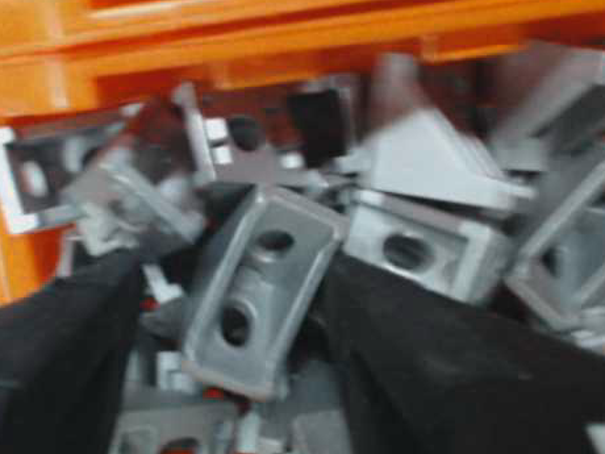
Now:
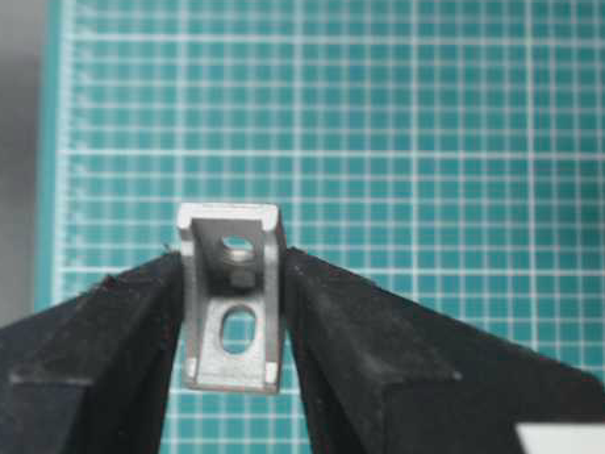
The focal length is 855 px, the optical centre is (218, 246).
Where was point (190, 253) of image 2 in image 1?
moved
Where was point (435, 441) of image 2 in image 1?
on the gripper
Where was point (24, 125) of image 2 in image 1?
out of view
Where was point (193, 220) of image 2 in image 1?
moved
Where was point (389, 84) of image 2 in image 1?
out of view
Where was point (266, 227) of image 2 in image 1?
moved
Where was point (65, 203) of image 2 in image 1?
out of view
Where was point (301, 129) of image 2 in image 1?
out of view
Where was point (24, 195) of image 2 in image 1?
out of view
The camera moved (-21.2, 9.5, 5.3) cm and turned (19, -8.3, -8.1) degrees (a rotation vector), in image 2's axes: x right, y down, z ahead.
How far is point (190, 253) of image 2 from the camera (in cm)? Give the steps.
Same point in image 1: it moved, so can't triangulate
Depth by eye: about 15.2 cm
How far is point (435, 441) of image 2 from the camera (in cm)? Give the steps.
Same point in image 1: it moves with the camera, so can't triangulate
Depth by eye: about 7.9 cm
